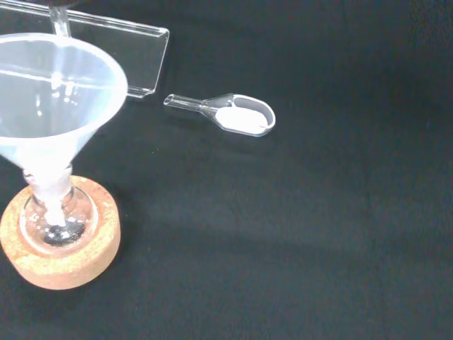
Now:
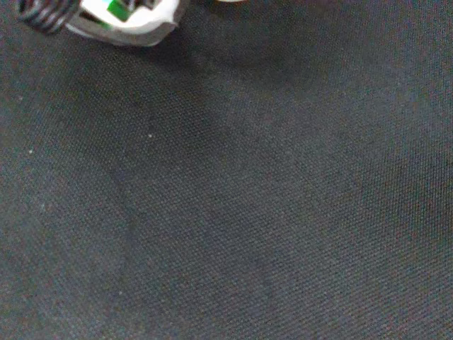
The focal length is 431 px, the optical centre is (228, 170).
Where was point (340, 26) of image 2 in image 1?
[285, 149]
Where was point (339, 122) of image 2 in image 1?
[288, 180]
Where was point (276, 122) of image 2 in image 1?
[270, 182]
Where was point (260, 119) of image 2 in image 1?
[265, 182]
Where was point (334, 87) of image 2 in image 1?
[286, 169]
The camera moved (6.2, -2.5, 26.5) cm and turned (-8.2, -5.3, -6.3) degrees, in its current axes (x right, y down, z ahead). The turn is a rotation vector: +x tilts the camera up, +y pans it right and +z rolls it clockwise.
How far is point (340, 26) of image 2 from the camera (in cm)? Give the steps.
Same point in image 1: (285, 149)
Lens distortion: small
Corrected for the turn = (285, 149) rotated by (8.2, 5.3, 6.3) degrees = (333, 94)
Shift in y = 94 - 26 = 68 px
Pixels from centre = 94 - 170 = -76 px
Depth = (focal length * move down - pixels from centre * move ahead) / shift = (431 * (-2.5) - (-76) * 26.5) / 68 = (-1077.5 - (-2014)) / 68 = 936.5 / 68 = 13.8 cm
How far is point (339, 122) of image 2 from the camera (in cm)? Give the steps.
Same point in image 1: (288, 180)
Lens distortion: small
Corrected for the turn = (288, 180) rotated by (8.2, 5.3, 6.3) degrees = (332, 127)
Shift in x = 332 - 339 = -7 px, too small to triangulate
Depth ~ 12.0 cm
